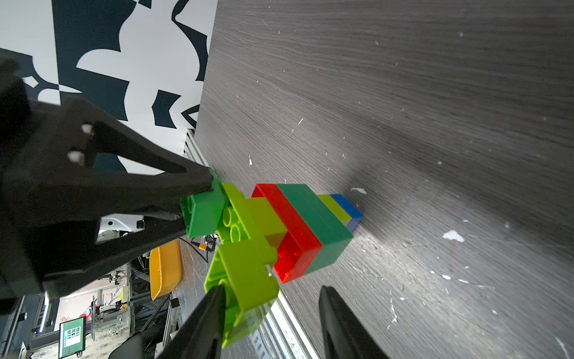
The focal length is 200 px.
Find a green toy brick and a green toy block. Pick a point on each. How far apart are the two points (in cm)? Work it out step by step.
Green toy brick: pixel (202, 207), depth ≈ 12.2 cm
Green toy block: pixel (264, 214), depth ≈ 13.2 cm
Offset across the image ≈ 3.7 cm
Depth offset = 13.2 − 12.2 = 1.0 cm
Distance = √(offset across the image² + depth offset²) = √(3.7² + 1.0²) = 3.8 cm
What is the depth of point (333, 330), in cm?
7.9
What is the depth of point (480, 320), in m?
0.13
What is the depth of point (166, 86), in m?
0.58
